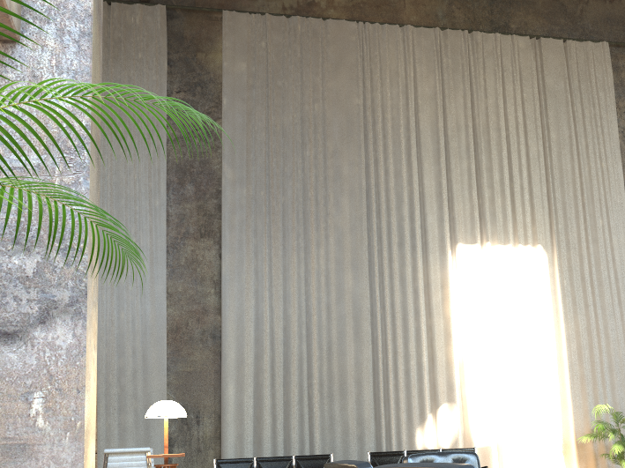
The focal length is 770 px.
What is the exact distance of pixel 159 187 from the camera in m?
13.3

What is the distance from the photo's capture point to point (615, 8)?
16.1 metres

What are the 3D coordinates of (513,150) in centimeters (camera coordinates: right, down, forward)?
(379, -157, 1461)

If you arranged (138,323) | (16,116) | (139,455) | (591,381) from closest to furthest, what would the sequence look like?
(16,116) → (139,455) → (138,323) → (591,381)

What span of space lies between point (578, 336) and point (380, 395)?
3946mm

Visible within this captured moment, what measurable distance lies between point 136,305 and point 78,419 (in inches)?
342

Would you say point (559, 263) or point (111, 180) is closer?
point (111, 180)

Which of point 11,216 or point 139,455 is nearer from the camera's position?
point 11,216

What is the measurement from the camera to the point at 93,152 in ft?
15.6

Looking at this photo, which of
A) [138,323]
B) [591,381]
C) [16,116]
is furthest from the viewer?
[591,381]

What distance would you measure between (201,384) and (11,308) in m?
8.69

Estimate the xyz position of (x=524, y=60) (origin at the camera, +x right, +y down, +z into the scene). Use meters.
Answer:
(4.13, -3.36, 15.20)

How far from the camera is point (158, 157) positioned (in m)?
13.4

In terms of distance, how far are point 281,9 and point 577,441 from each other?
9.54 metres

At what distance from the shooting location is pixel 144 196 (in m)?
13.2

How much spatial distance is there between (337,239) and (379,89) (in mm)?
3017

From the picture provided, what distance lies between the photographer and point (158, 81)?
13798 mm

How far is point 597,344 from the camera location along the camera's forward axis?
13.9 metres

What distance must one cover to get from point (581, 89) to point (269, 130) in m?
6.28

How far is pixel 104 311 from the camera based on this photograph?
1256 cm

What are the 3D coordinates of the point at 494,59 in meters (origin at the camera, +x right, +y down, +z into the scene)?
(3.51, -3.34, 15.07)

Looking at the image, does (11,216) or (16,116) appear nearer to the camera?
(16,116)

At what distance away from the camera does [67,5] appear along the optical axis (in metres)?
4.75
